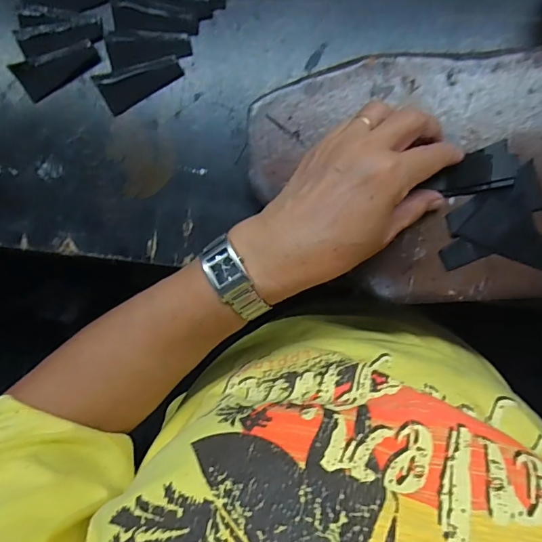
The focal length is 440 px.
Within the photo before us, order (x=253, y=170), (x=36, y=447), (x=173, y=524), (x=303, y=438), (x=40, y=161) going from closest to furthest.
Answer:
(x=173, y=524)
(x=303, y=438)
(x=36, y=447)
(x=253, y=170)
(x=40, y=161)

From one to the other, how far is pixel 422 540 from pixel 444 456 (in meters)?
0.044

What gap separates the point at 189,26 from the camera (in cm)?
34.0

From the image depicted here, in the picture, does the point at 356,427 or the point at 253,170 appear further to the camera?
the point at 253,170

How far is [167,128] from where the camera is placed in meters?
0.343

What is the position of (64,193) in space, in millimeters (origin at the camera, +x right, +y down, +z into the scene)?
(-163, -61, 348)

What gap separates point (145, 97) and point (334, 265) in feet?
0.676

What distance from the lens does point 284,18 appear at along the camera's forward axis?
1.111ft

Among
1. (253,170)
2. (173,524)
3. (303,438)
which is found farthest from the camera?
(253,170)

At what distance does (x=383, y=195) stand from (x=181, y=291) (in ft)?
0.432

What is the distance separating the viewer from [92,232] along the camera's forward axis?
0.345 metres

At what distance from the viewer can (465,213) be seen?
0.306 meters

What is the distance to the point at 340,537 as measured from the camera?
172mm

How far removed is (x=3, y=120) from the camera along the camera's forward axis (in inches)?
13.87

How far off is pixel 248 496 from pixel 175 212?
0.219m

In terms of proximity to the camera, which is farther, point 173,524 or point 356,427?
point 356,427

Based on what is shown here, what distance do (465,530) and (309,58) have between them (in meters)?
0.315

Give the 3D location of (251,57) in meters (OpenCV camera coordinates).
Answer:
(-0.015, -0.164, 0.339)

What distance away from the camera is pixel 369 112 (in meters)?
0.275

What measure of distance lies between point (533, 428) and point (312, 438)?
0.490ft

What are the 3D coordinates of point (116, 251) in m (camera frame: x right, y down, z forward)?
(-0.121, -0.015, 0.344)

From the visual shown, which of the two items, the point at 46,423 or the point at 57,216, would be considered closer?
the point at 46,423

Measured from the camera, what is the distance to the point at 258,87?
34.0 centimetres
